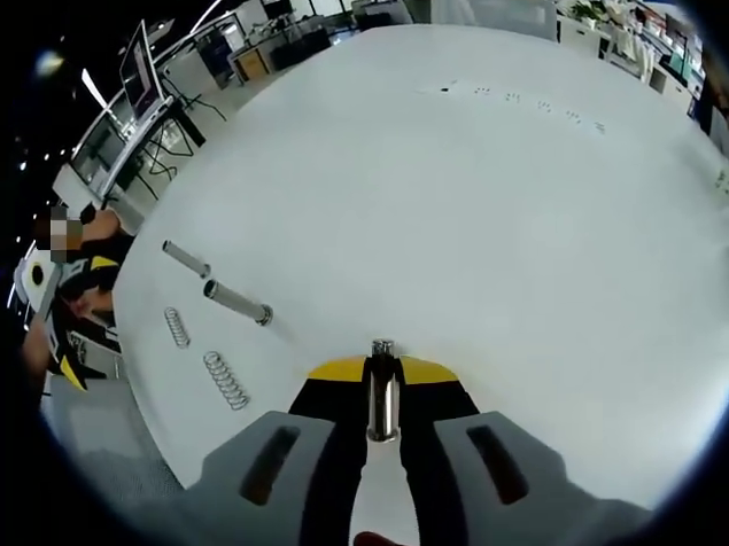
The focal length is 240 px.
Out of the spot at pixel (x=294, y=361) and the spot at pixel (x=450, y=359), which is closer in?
The spot at pixel (x=450, y=359)
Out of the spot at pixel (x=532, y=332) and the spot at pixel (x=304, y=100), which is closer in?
The spot at pixel (x=532, y=332)
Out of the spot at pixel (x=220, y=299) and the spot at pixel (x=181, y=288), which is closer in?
The spot at pixel (x=220, y=299)
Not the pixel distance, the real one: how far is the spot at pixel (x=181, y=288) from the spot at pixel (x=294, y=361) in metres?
0.189 m
